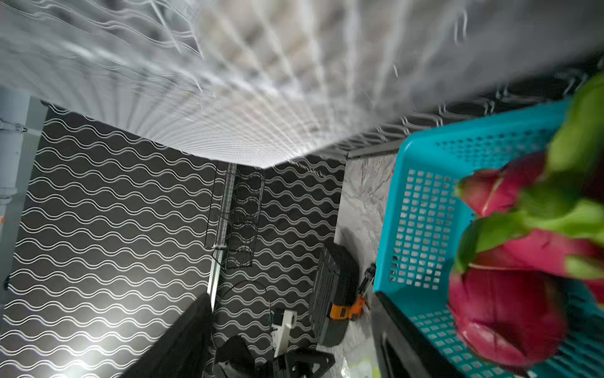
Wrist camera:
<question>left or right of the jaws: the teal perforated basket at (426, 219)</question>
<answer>Right</answer>
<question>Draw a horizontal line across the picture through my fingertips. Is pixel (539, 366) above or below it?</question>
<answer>Below</answer>
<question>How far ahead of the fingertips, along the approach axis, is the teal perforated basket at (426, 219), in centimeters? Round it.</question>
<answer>About 21 centimetres</answer>
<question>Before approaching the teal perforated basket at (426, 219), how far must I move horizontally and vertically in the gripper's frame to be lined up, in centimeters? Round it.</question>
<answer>21 centimetres to the right / 10 centimetres down</answer>
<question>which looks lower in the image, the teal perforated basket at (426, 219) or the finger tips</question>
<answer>The finger tips</answer>
